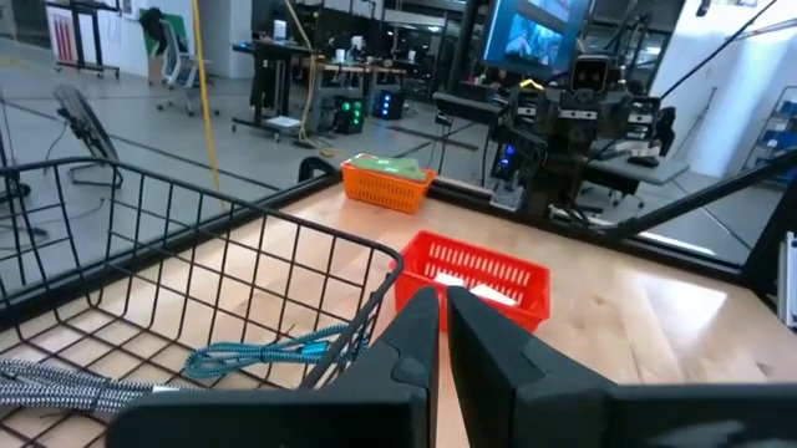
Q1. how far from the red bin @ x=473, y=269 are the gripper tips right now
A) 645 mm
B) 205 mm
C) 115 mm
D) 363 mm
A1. D) 363 mm

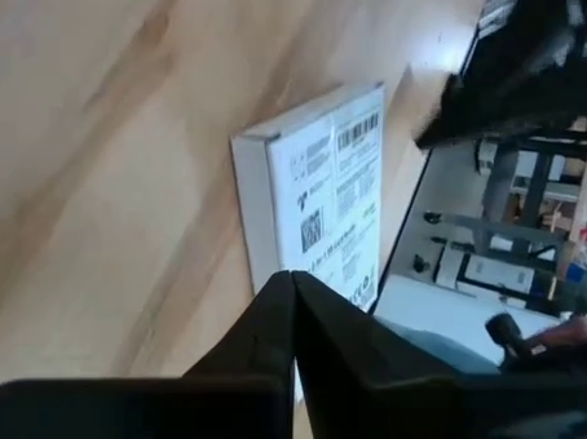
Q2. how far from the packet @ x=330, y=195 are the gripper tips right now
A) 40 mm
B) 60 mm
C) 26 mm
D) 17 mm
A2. B) 60 mm

